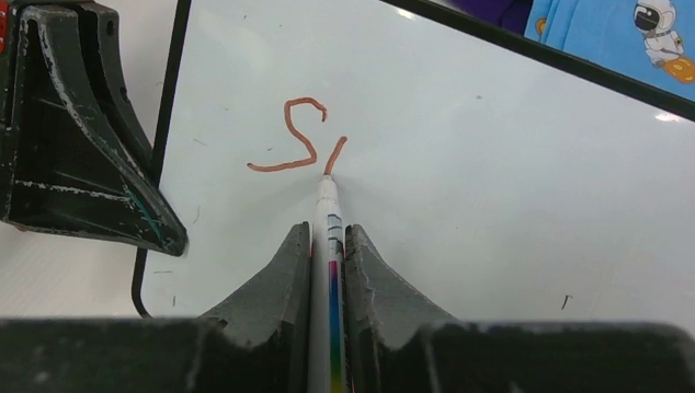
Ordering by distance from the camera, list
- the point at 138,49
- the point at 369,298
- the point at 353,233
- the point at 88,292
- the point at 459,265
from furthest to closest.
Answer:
the point at 138,49, the point at 88,292, the point at 459,265, the point at 353,233, the point at 369,298

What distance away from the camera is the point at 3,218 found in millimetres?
207

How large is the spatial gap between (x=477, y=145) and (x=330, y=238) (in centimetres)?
6.9

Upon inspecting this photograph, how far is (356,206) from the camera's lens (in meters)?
0.195

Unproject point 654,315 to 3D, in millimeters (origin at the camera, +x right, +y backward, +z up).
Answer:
(110, -172, -43)

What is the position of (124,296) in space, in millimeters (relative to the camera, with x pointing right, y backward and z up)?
(-139, -293, -62)

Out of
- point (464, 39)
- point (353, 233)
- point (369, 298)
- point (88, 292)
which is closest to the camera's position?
point (369, 298)

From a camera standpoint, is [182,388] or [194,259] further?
[194,259]

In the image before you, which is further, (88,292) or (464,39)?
(88,292)

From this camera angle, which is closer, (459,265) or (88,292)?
(459,265)

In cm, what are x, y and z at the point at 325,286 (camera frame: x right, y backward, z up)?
(-0.5, -11.6, -2.2)

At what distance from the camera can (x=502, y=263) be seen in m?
0.185

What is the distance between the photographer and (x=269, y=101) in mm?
189

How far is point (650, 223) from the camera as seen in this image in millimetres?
162

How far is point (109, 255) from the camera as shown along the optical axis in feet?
0.993

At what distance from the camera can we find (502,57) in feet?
0.525

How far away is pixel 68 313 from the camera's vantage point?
28.5 cm

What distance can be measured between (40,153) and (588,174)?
0.227m

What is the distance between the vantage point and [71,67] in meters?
0.196

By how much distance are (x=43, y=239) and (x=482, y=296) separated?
0.276 m

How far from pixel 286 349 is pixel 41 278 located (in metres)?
0.291

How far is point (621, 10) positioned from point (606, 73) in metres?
0.306

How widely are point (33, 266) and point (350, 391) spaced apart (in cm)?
28.4
